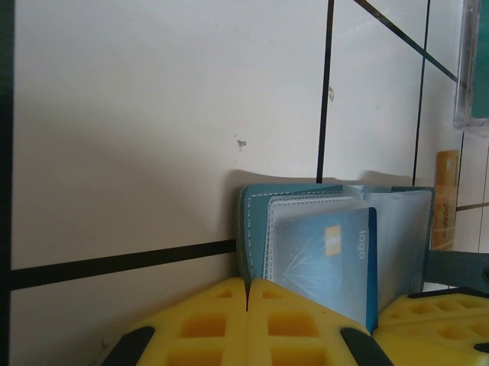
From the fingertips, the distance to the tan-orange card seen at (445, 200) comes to 207 millimeters.
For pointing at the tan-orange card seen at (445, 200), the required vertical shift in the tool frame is down.
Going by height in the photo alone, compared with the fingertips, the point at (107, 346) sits lower.
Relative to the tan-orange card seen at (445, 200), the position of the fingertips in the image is lower.
